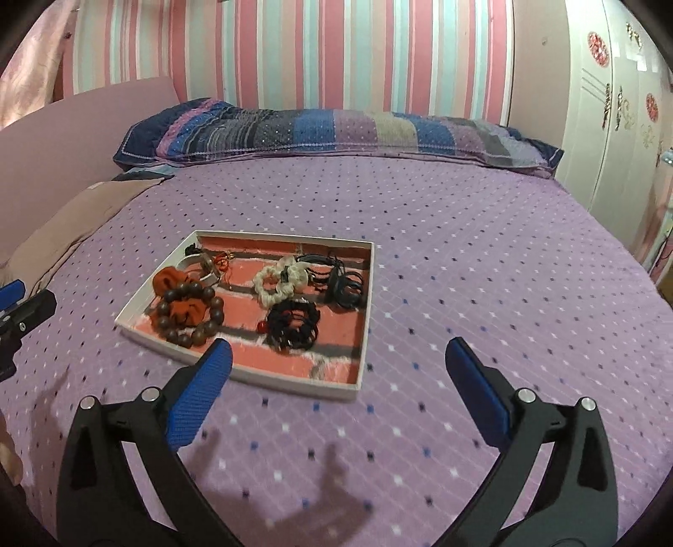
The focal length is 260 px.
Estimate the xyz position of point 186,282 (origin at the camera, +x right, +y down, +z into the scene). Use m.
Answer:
(-0.204, 0.020, 0.313)

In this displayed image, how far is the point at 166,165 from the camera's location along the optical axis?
921mm

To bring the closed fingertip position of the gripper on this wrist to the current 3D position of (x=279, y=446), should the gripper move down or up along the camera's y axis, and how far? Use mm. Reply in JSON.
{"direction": "down", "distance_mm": 130}

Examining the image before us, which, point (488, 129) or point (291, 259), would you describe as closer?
point (291, 259)

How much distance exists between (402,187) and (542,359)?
565mm

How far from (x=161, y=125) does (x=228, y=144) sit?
514 millimetres

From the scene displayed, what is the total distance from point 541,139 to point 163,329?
173.8cm

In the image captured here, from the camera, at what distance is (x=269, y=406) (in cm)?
23.1

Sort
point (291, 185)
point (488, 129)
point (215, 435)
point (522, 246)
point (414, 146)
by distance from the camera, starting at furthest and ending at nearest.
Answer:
1. point (488, 129)
2. point (414, 146)
3. point (291, 185)
4. point (522, 246)
5. point (215, 435)

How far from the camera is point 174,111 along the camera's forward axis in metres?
1.063

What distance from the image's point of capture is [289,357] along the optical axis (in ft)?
0.917

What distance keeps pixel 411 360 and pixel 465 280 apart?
7.24 inches

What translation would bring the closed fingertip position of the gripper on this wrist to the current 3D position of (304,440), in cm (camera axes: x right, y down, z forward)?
(-3.1, 12.5, 7.5)

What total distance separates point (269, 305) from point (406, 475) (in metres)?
0.257

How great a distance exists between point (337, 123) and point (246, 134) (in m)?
0.381

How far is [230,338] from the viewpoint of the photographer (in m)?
0.298

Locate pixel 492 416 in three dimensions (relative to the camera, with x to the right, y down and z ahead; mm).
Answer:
(51, 48, 63)

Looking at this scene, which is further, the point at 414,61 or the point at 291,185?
the point at 414,61

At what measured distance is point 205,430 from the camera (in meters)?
0.200

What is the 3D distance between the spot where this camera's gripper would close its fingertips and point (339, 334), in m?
0.183

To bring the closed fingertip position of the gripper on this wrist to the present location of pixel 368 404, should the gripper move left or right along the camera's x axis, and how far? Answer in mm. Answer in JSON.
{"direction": "right", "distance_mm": 32}

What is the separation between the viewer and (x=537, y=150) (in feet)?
3.119

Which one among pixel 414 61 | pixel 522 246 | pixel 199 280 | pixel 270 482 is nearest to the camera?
pixel 270 482

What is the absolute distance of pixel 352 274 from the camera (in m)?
0.390

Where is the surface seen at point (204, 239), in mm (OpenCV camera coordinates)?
(-250, -55, 448)

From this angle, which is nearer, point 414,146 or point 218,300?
point 218,300

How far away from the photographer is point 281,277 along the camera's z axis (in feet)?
1.174
